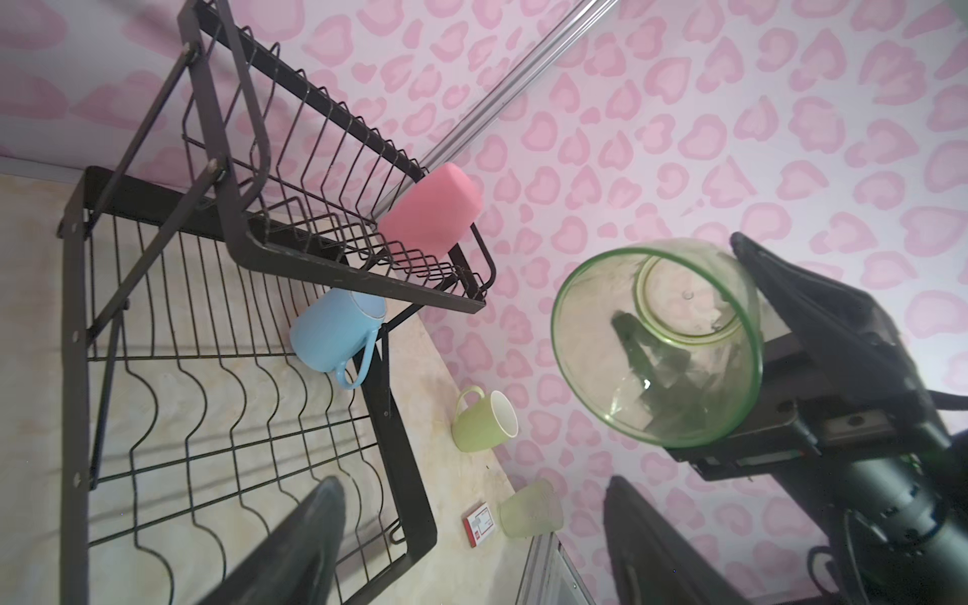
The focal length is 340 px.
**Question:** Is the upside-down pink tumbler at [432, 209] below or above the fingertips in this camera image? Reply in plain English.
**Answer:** In the camera image, the upside-down pink tumbler at [432, 209] is above the fingertips.

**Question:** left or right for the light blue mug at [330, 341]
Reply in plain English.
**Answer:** Measured against the claw, the light blue mug at [330, 341] lies left.

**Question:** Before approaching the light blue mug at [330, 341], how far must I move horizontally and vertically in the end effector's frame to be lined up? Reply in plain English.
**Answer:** In gripper coordinates, pointing the fingers straight at the light blue mug at [330, 341] calls for a shift of 170 millimetres left and 134 millimetres down.

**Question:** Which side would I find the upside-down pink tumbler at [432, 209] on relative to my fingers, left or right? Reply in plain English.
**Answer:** From the hand's current position, the upside-down pink tumbler at [432, 209] is to the left.

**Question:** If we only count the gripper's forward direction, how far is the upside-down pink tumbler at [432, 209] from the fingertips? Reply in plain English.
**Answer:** The upside-down pink tumbler at [432, 209] lies ahead of the gripper tips, along the gripper axis, by 288 millimetres.

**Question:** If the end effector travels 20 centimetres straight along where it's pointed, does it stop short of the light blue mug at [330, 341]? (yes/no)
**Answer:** Yes

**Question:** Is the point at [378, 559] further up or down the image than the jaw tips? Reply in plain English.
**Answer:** The point at [378, 559] is further down in the image.

